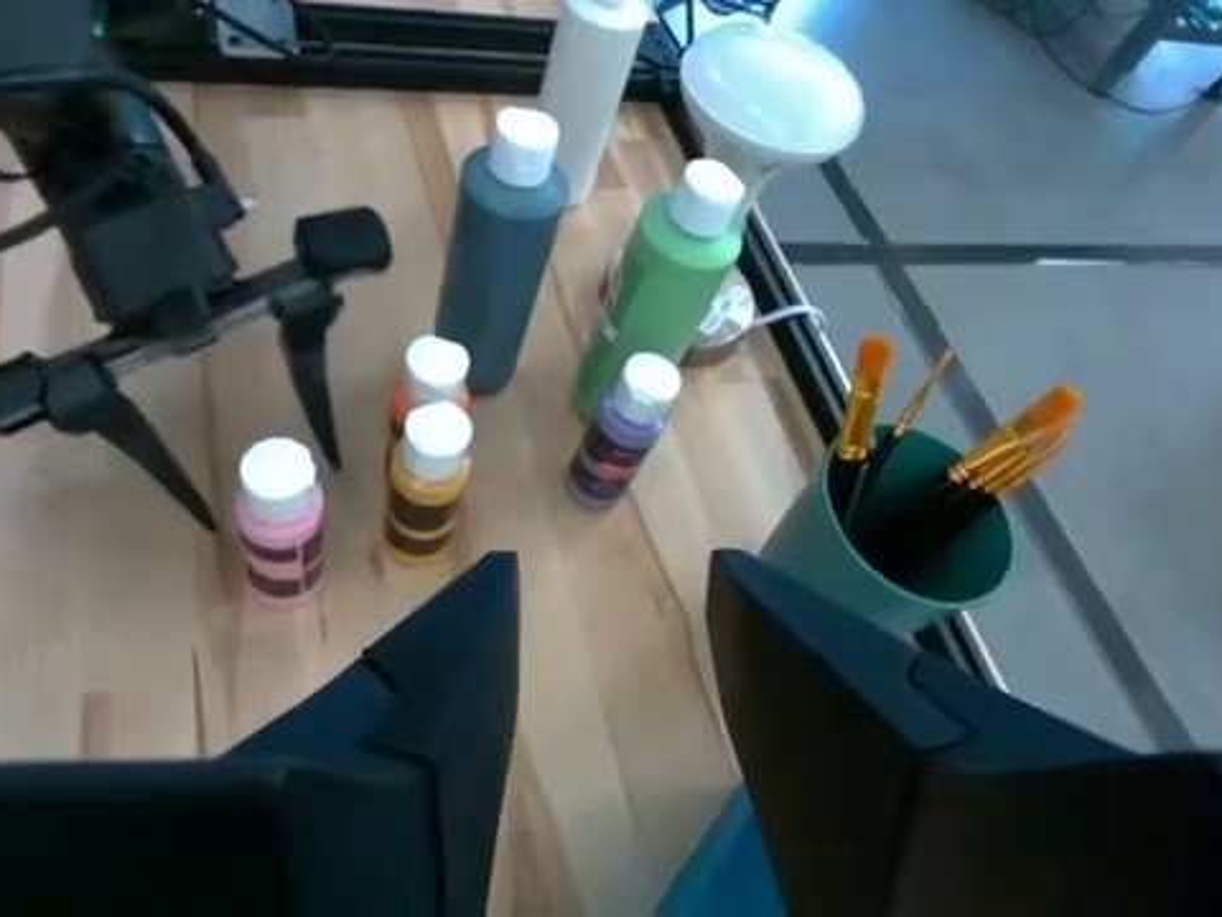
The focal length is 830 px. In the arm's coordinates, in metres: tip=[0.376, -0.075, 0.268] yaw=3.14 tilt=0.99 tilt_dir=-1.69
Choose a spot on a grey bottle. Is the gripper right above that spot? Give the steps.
Grey bottle: at (500, 227)
Going straight down, the gripper lands at: (456, 893)
Error right in the image ≈ -0.008 m, ignoring height (the point only appears right of the landing spot because of the viewpoint)
Error up in the image ≈ 0.243 m
Image right, in the arm's axes = (cos(yaw), sin(yaw)) = (cos(3.14), sin(3.14)) = (-1.000, 0.002)
Image up, in the arm's axes = (-sin(yaw), cos(yaw)) = (-0.002, -1.000)
Move = error right · image right + error up · image up = -0.008 · (-1.000, 0.002) + 0.243 · (-0.002, -1.000) = (0.008, -0.243) m
Goal = tip + move = (0.376, -0.075) + (0.008, -0.243) = (0.384, -0.318) m
Distance to move = √(0.008² + (-0.243)²) = 0.243 m
Lined up (within 0.02 m)? 0.243 ≥ 0.02, so no
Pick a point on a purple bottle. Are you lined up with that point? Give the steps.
Purple bottle: at (627, 429)
Going straight down, the gripper lands at: (456, 893)
Error right in the image ≈ 0.061 m
Error up in the image ≈ 0.185 m
Image right, in the arm's axes = (cos(yaw), sin(yaw)) = (cos(3.14), sin(3.14)) = (-1.000, 0.002)
Image up, in the arm's axes = (-sin(yaw), cos(yaw)) = (-0.002, -1.000)
Move = error right · image right + error up · image up = 0.061 · (-1.000, 0.002) + 0.185 · (-0.002, -1.000) = (-0.061, -0.185) m
Goal = tip + move = (0.376, -0.075) + (-0.061, -0.185) = (0.315, -0.260) m
Distance to move = √((-0.061)² + (-0.185)²) = 0.195 m
Lined up (within 0.02 m)? 0.195 ≥ 0.02, so no
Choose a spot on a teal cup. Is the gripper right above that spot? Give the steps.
Teal cup: at (902, 546)
Going straight down, the gripper lands at: (456, 893)
Error right in the image ≈ 0.188 m
Error up in the image ≈ 0.136 m
Image right, in the arm's axes = (cos(yaw), sin(yaw)) = (cos(3.14), sin(3.14)) = (-1.000, 0.002)
Image up, in the arm's axes = (-sin(yaw), cos(yaw)) = (-0.002, -1.000)
Move = error right · image right + error up · image up = 0.188 · (-1.000, 0.002) + 0.136 · (-0.002, -1.000) = (-0.188, -0.136) m
Goal = tip + move = (0.376, -0.075) + (-0.188, -0.136) = (0.188, -0.211) m
Distance to move = √((-0.188)² + (-0.136)²) = 0.232 m
Lined up (within 0.02 m)? 0.232 ≥ 0.02, so no
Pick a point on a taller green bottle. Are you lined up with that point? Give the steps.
Taller green bottle: at (673, 284)
Going straight down, the gripper lands at: (456, 893)
Error right in the image ≈ 0.073 m
Error up in the image ≈ 0.234 m
Image right, in the arm's axes = (cos(yaw), sin(yaw)) = (cos(3.14), sin(3.14)) = (-1.000, 0.002)
Image up, in the arm's axes = (-sin(yaw), cos(yaw)) = (-0.002, -1.000)
Move = error right · image right + error up · image up = 0.073 · (-1.000, 0.002) + 0.234 · (-0.002, -1.000) = (-0.073, -0.234) m
Goal = tip + move = (0.376, -0.075) + (-0.073, -0.234) = (0.303, -0.309) m
Distance to move = √((-0.073)² + (-0.234)²) = 0.245 m
Lined up (within 0.02 m)? 0.245 ≥ 0.02, so no
